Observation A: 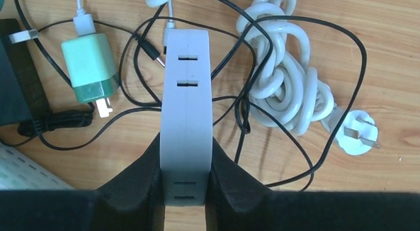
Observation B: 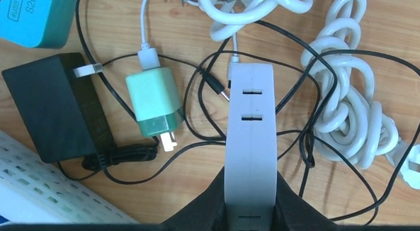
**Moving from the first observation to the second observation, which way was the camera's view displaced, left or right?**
left

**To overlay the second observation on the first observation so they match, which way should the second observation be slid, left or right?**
left

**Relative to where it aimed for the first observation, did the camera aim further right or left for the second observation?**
left

